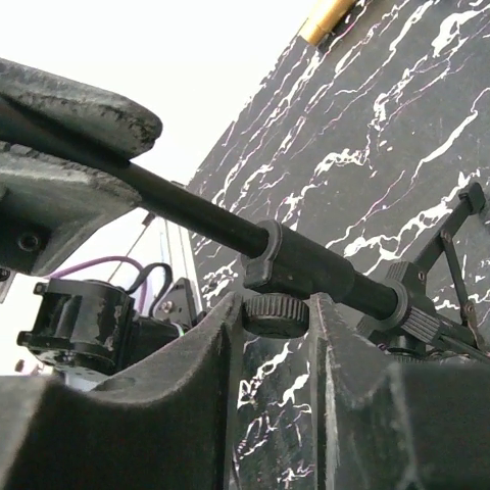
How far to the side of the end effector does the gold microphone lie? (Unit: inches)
Right 1.1 inches
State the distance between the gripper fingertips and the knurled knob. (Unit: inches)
0.4 inches
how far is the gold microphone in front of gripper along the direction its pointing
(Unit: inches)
16.7 inches
